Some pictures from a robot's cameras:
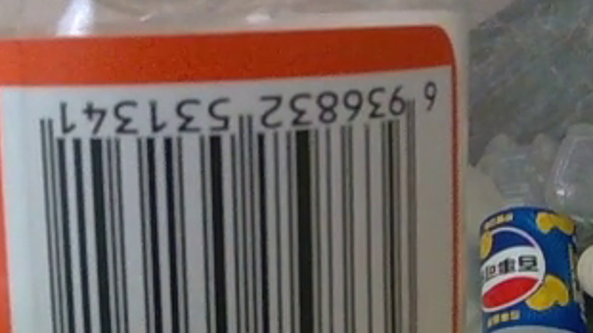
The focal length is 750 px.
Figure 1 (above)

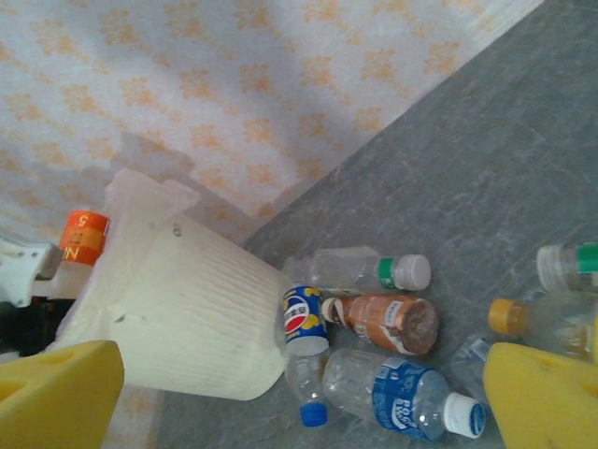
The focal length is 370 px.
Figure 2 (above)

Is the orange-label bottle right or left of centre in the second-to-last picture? left
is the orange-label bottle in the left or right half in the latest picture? right
